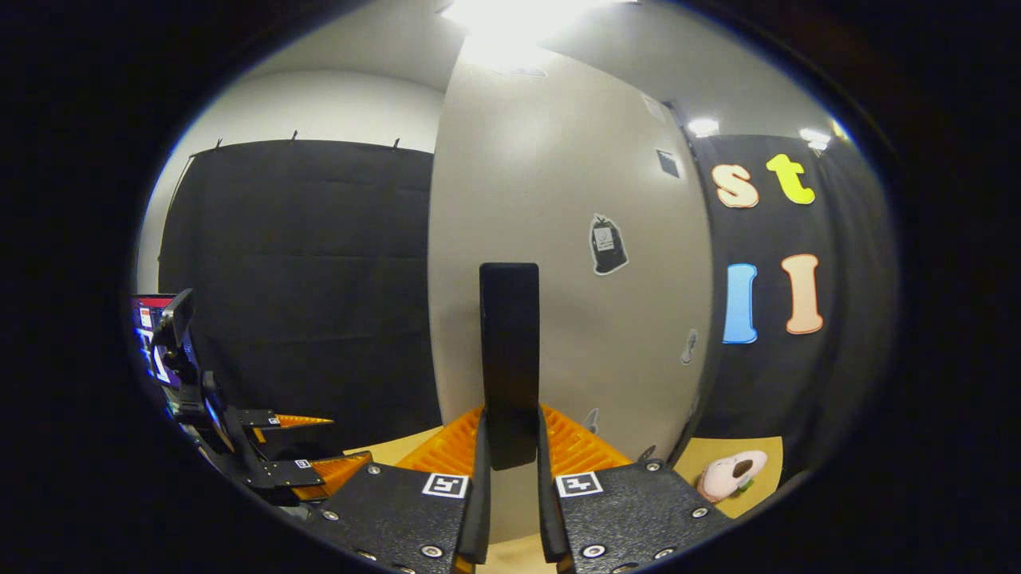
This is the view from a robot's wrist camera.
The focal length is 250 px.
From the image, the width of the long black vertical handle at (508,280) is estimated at 0.028 m.
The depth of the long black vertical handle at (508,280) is 0.117 m.
